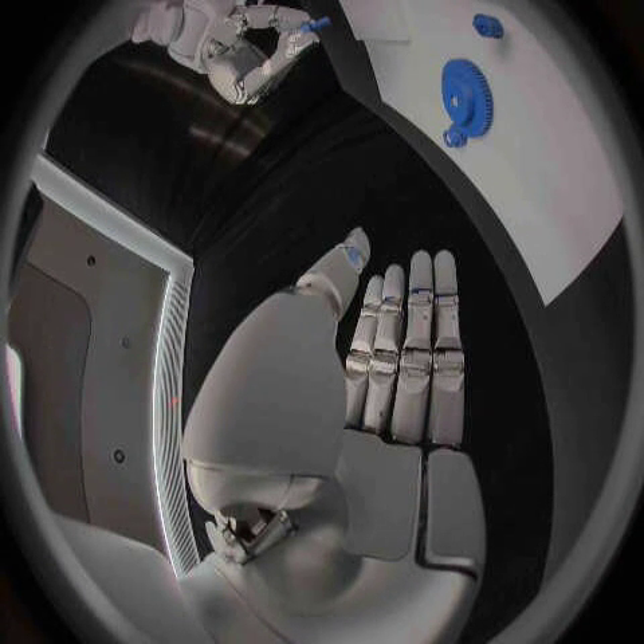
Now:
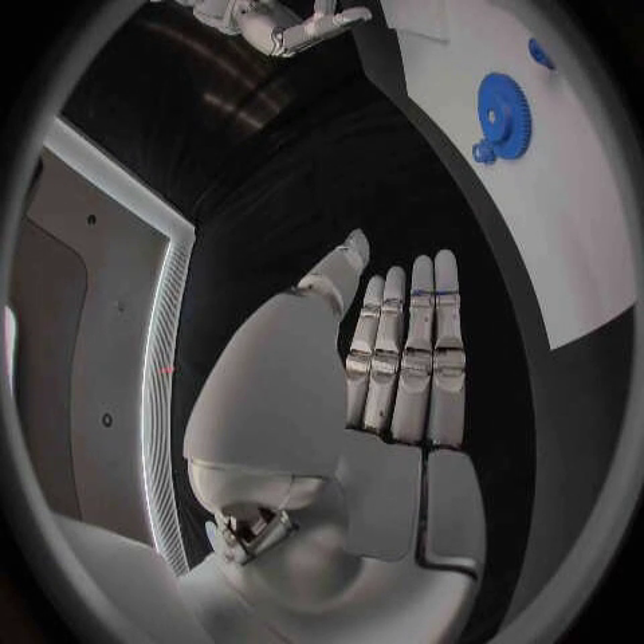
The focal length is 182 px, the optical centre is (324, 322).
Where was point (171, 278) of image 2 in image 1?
[173, 311]
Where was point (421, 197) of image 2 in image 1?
[409, 197]
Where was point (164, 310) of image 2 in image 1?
[168, 343]
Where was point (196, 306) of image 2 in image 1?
[200, 335]
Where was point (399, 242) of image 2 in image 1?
[392, 243]
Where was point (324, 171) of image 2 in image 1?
[313, 187]
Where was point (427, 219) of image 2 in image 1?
[416, 216]
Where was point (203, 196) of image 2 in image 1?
[198, 228]
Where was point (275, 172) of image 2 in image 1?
[266, 195]
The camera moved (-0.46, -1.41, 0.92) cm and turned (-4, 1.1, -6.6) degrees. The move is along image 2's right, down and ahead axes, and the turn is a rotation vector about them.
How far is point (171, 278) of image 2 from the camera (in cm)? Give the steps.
Same point in image 1: (173, 311)
Lens distortion: too large to triangulate
Depth ~ 119.9 cm
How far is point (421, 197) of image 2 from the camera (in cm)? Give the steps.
Same point in image 1: (409, 197)
Lens distortion: too large to triangulate
Depth ~ 58.0 cm
